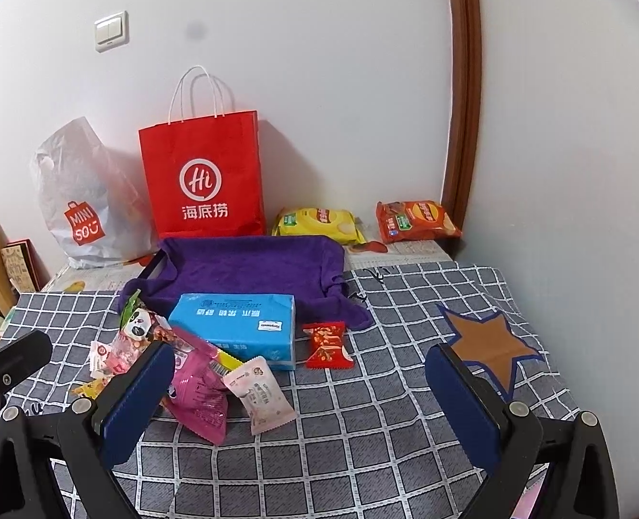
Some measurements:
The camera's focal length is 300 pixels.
Measured from the camera, the spot at pixel (390, 406) is 11.2in away.
Measured from the camera, the spot at pixel (225, 464) is 8.6in away.
Measured from the camera, the spot at pixel (343, 439) is 9.9in away.
Measured from the camera, the spot at pixel (512, 205) is 20.1in away.
Measured from the camera, the spot at pixel (193, 301) is 13.8in away.
